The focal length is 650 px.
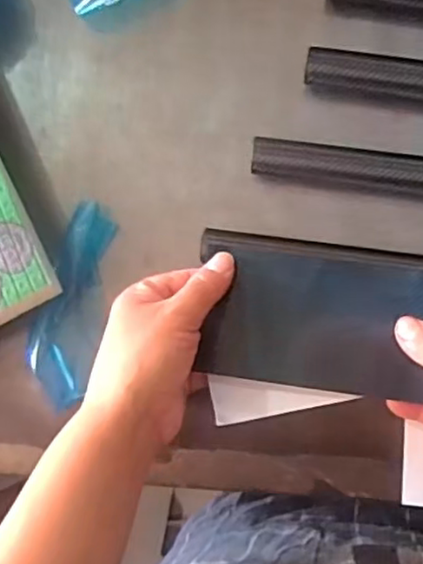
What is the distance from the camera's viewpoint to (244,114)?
17.37 inches

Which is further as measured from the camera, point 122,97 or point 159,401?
point 122,97

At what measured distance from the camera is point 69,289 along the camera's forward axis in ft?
1.451

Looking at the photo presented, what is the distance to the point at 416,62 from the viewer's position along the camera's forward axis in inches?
16.48

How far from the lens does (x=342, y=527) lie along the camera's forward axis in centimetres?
44.0

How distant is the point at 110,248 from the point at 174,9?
16.9 centimetres

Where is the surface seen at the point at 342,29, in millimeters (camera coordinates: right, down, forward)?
(87, -167, 431)

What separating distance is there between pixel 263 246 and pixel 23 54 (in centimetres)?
21.6

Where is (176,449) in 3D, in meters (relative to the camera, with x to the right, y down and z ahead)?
(-0.022, 0.110, 0.428)

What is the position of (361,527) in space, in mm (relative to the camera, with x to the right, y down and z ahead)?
(105, 171, 442)

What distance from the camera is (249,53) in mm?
442

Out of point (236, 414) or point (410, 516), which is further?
point (410, 516)

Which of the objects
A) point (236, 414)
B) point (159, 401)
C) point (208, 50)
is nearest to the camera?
point (159, 401)

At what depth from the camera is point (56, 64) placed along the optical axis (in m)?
0.466

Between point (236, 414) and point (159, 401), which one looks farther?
point (236, 414)

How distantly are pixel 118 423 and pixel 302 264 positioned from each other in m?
0.144

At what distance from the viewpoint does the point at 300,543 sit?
416 mm

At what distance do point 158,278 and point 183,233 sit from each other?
0.162 ft

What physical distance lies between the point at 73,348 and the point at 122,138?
0.481 ft

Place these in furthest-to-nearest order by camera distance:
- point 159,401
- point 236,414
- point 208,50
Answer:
point 208,50 → point 236,414 → point 159,401

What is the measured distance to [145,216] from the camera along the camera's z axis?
0.445m

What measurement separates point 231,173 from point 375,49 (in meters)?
0.125

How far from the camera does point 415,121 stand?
16.48 inches
